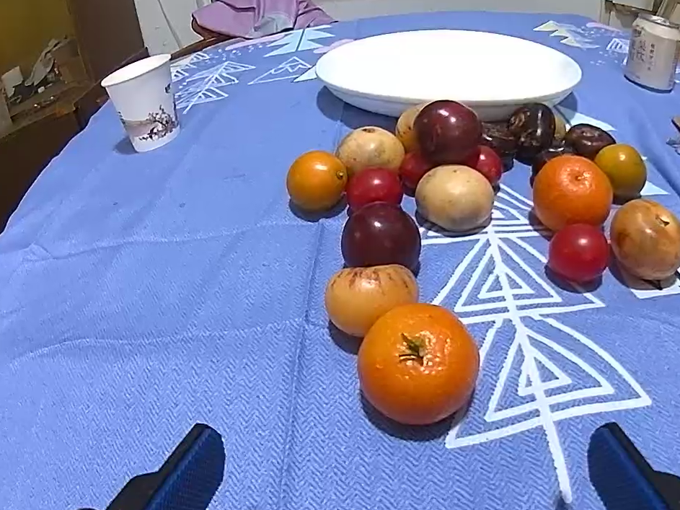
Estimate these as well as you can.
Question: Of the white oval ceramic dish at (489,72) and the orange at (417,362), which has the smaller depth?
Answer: orange

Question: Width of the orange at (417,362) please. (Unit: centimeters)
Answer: 4.4

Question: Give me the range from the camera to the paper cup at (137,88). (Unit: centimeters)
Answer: 31.7

